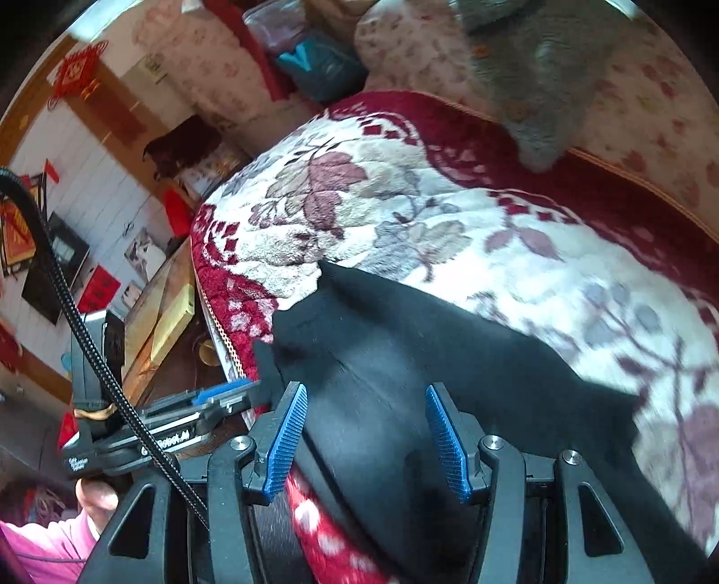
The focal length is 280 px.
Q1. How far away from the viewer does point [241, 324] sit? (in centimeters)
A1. 34.5 centimeters.

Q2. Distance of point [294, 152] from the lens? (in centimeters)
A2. 42.1 centimeters.

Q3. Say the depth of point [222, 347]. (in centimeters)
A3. 36.4 centimeters.

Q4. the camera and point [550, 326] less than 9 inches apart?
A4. Yes.

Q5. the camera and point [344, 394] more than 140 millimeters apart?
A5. Yes.

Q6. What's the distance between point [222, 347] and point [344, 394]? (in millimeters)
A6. 262 millimeters.

